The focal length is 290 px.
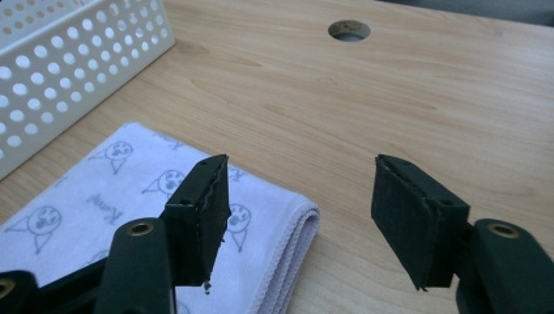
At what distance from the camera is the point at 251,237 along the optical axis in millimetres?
158

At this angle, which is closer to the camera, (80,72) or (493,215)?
(493,215)

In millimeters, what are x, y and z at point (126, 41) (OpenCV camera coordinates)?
(-150, -115, 282)

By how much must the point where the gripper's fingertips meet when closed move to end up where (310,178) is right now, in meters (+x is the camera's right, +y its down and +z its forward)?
(0.017, 0.010, 0.101)

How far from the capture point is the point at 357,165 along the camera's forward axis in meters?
0.22

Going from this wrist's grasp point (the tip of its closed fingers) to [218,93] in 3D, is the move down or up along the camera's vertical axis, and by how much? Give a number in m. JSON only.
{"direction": "up", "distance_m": 0.069}

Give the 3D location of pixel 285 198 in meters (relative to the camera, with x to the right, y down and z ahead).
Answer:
(0.005, 0.024, 0.166)

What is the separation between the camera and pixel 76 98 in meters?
0.26

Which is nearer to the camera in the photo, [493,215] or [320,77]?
[493,215]

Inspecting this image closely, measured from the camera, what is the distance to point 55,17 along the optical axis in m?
0.38

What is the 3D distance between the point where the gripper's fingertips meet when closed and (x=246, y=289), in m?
0.07

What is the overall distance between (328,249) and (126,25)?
27.4cm

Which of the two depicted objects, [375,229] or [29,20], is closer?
[375,229]

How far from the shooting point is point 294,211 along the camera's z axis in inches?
6.08

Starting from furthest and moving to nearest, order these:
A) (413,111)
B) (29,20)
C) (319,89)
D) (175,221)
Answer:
(29,20) → (319,89) → (413,111) → (175,221)

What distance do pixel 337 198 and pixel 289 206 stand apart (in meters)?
0.06

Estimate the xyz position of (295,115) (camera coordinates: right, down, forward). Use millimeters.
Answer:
(17, -36, 254)

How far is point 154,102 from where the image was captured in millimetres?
280

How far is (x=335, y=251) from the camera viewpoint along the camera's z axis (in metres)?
0.18

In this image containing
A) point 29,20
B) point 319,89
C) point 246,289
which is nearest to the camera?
point 246,289

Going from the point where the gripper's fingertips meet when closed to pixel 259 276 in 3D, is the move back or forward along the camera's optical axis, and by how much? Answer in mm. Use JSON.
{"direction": "forward", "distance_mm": 33}

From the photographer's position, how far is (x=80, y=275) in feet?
0.20

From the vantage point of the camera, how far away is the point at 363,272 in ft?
0.56

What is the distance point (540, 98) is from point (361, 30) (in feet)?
0.61

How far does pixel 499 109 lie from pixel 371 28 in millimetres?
165

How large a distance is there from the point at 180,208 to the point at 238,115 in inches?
7.86

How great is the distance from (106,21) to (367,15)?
0.29m
